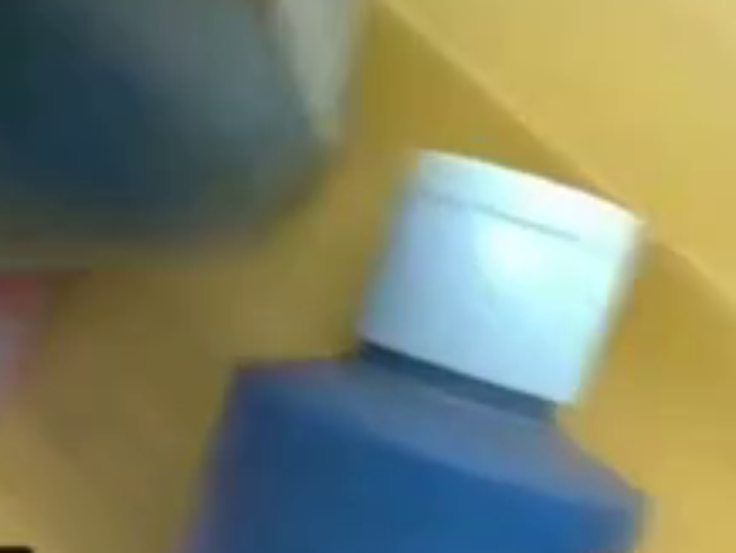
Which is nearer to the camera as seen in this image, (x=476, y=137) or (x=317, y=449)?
(x=317, y=449)

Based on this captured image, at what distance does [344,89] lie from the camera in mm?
143

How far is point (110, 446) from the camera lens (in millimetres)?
144

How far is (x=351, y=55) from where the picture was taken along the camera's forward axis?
143 millimetres

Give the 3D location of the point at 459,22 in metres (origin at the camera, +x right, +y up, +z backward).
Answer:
(0.010, 0.031, -0.143)

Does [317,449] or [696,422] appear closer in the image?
[317,449]

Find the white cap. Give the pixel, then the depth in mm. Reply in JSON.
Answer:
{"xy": [493, 273], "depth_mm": 124}

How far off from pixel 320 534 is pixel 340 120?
5.7 centimetres

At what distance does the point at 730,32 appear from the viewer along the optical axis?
0.144 m

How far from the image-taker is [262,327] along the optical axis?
0.144 m

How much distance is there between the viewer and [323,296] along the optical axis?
144 millimetres

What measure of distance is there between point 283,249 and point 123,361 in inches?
1.02

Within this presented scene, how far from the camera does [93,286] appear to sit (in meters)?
0.144

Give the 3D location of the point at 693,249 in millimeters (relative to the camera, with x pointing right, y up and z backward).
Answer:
(39, 3, -145)

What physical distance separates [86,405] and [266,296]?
0.093 feet

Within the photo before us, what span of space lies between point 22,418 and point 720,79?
98mm

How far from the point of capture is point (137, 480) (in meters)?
0.145
